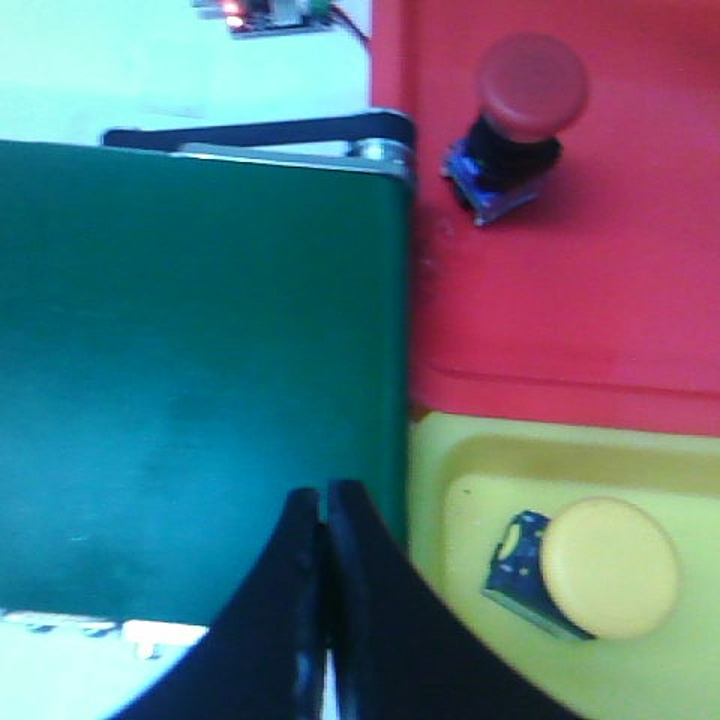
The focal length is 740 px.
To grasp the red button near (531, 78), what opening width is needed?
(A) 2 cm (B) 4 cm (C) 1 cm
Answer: B
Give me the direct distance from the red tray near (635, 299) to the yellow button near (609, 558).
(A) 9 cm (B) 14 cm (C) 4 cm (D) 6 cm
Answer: B
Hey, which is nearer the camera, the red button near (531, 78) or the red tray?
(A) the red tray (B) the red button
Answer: B
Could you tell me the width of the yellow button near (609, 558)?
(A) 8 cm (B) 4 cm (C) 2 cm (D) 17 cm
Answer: B
